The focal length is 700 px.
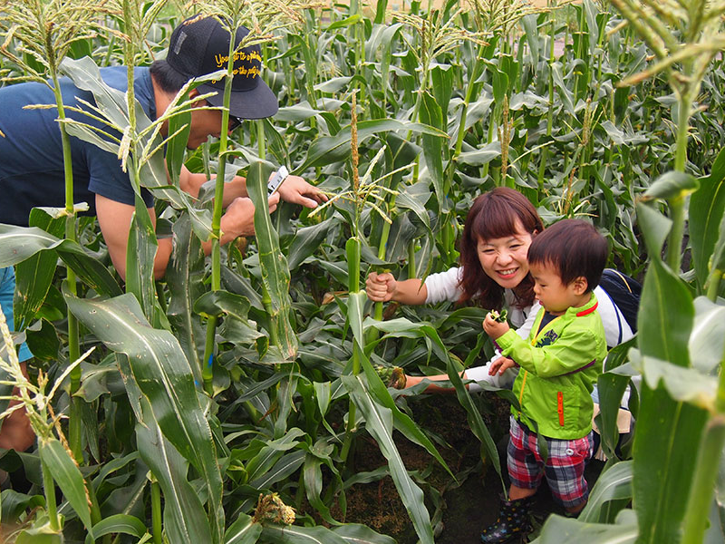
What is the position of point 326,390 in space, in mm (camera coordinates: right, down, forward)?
(-115, 381, 2263)

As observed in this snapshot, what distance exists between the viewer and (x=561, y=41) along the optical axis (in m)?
9.54

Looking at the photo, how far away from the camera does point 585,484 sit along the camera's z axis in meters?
2.51

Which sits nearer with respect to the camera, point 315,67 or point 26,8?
point 26,8

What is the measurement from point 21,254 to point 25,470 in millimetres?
751

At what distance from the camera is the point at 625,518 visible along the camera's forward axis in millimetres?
1194

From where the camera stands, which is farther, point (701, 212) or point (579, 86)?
point (579, 86)

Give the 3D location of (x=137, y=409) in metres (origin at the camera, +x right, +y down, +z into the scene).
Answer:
(-0.53, 0.32, 1.65)

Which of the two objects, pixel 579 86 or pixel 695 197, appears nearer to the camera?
pixel 695 197

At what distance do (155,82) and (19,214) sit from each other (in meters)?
0.63

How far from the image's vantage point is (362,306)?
2.07m

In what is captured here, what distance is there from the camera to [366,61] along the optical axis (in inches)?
142

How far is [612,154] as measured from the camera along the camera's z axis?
12.9ft

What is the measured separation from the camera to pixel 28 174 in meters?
2.22

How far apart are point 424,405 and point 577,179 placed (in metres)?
1.63

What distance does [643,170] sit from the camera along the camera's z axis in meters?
5.08

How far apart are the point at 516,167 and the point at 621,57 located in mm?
2401

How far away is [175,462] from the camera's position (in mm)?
1695

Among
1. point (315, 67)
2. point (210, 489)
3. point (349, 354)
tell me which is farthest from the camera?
point (315, 67)

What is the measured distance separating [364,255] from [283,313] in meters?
0.53

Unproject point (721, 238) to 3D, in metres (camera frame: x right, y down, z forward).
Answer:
(0.67, -0.06, 1.32)

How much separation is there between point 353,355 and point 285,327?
0.74 ft

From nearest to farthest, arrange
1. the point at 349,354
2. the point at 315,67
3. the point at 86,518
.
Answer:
the point at 86,518
the point at 349,354
the point at 315,67
